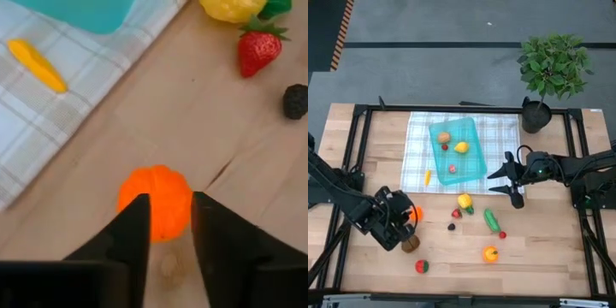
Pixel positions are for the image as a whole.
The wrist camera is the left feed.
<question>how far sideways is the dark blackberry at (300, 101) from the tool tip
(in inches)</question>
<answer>right: 4.4 inches</answer>
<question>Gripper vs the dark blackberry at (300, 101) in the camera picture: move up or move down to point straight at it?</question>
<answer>up</answer>
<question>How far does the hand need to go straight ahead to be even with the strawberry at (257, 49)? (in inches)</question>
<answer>about 5.2 inches</answer>
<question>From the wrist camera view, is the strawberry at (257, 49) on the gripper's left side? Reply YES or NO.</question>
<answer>NO</answer>
